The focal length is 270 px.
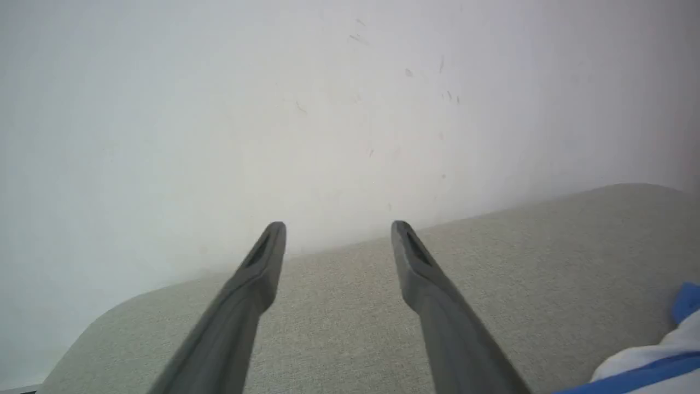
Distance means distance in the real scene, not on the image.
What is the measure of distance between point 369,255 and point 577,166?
1.984 ft

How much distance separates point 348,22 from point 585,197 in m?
0.506

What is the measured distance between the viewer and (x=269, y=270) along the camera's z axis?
0.085 meters

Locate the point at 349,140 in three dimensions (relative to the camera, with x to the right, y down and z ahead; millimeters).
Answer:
(1, -91, 513)

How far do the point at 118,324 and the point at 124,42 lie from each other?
1.371 feet

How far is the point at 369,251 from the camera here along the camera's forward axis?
0.433 m

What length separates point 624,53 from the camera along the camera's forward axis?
55.3cm

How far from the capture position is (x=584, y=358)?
0.734ft

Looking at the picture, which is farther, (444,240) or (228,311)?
(444,240)

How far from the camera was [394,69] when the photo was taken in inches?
18.59

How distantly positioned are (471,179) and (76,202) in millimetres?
783

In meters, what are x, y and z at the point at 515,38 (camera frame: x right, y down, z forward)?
(0.315, -0.284, 0.494)

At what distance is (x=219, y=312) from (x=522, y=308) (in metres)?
0.318

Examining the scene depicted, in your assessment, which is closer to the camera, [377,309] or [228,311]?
[228,311]

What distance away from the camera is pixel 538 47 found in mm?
510

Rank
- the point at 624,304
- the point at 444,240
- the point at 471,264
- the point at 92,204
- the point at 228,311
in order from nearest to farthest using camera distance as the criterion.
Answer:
the point at 228,311 → the point at 624,304 → the point at 471,264 → the point at 444,240 → the point at 92,204

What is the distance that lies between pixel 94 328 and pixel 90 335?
16mm

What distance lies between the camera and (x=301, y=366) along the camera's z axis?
26.8 cm

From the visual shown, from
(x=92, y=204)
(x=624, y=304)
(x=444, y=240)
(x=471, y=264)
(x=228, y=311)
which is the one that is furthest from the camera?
(x=92, y=204)

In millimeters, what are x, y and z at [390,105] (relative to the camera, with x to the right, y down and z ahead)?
(76, -153, 498)

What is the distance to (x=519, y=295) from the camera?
29.6cm

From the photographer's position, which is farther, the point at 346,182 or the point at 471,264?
the point at 346,182

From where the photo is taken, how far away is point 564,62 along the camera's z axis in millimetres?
533
